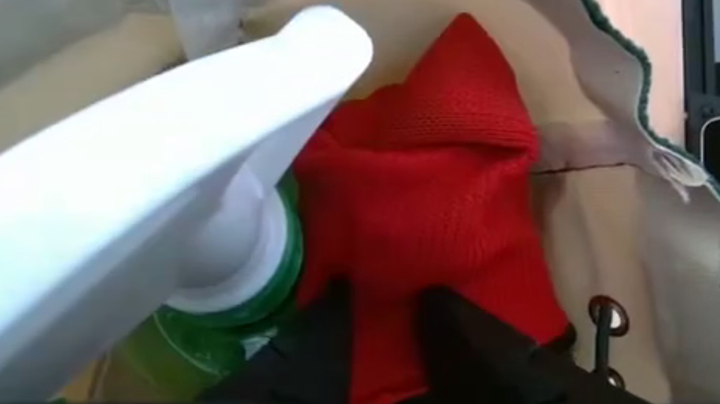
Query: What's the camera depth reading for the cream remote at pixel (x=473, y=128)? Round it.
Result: I can't find the cream remote in this picture.
